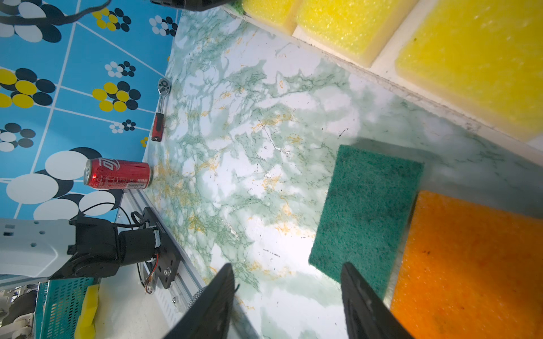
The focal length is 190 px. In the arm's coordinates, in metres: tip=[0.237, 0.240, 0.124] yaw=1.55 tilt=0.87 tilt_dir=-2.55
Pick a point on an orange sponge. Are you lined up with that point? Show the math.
Orange sponge: at (470, 264)
Spot straight below the gripper: (345, 242)
Gap right in the image ≈ 0.082 m
Gap up in the image ≈ -0.005 m
Image right, in the arm's axes = (cos(yaw), sin(yaw)) = (cos(1.55), sin(1.55)) = (0.021, 1.000)
Image up, in the arm's axes = (-sin(yaw), cos(yaw)) = (-1.000, 0.021)
Move = gap right × image right + gap up × image up = 0.082 × (0.021, 1.000) + (-0.005) × (-1.000, 0.021) = (0.007, 0.082) m
Goal = tip + move = (0.237, 0.240) + (0.007, 0.082) = (0.244, 0.322) m
Length of the move = √(0.007² + 0.082²) = 0.082 m
Lined up (within 0.02 m)? 0.082 ≥ 0.02, so no
